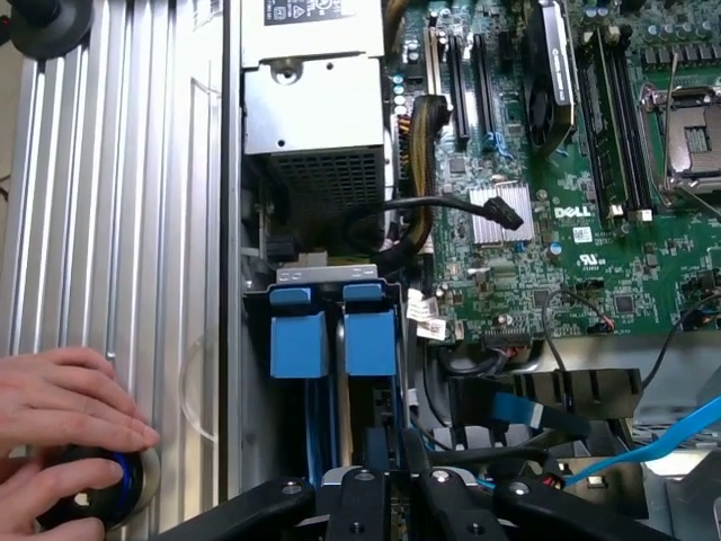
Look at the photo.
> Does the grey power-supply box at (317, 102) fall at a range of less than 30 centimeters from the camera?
Yes.
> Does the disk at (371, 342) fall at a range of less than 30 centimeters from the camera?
Yes.
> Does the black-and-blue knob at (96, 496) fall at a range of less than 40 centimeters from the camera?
Yes.
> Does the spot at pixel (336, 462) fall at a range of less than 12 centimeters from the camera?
No.
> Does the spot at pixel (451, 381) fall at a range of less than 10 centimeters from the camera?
No.
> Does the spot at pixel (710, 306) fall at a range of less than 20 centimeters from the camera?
No.
